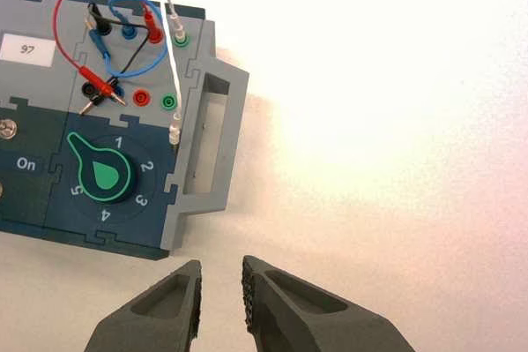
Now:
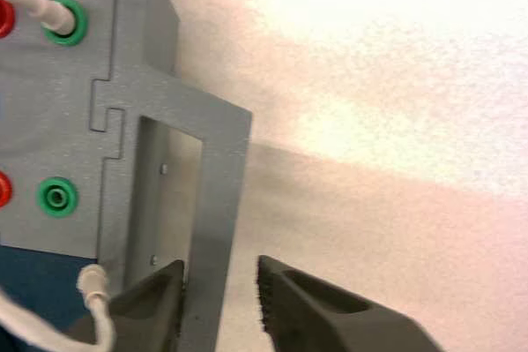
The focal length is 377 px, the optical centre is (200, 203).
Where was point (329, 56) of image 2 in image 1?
[287, 82]
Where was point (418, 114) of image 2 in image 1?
[332, 110]
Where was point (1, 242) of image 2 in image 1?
[139, 121]
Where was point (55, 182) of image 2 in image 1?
[169, 95]
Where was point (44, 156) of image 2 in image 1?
[165, 86]
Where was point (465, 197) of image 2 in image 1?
[362, 152]
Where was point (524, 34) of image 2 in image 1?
[378, 77]
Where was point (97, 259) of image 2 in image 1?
[181, 130]
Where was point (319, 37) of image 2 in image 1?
[282, 74]
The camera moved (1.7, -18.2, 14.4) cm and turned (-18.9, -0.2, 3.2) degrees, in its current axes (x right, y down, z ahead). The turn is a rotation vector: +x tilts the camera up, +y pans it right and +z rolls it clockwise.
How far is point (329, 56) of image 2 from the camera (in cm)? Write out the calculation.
In image 1: (287, 82)
Lens distortion: small
Without the rotation = (287, 82) rotated by (18.9, 0.2, -3.2) degrees = (293, -84)
Parallax in y = -84 - 56 = -140 px
Pixels from centre = -84 - 203 = -287 px
Depth = (focal length × move down - pixels from centre × move ahead) / parallax = (377 × (-18.2) - (-287) × 14.4) / (-140) = (-6861.4 - (-4132.8)) / (-140) = -2728.6 / (-140) = 19.5 cm
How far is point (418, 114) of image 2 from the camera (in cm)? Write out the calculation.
In image 1: (332, 110)
Lens distortion: small
Without the rotation = (332, 110) rotated by (18.9, 0.2, -3.2) degrees = (344, -49)
Parallax in y = -49 - 114 = -163 px
Pixels from centre = -49 - 203 = -252 px
Depth = (focal length × move down - pixels from centre × move ahead) / parallax = (377 × (-18.2) - (-252) × 14.4) / (-163) = (-6861.4 - (-3628.8)) / (-163) = -3232.6 / (-163) = 19.8 cm
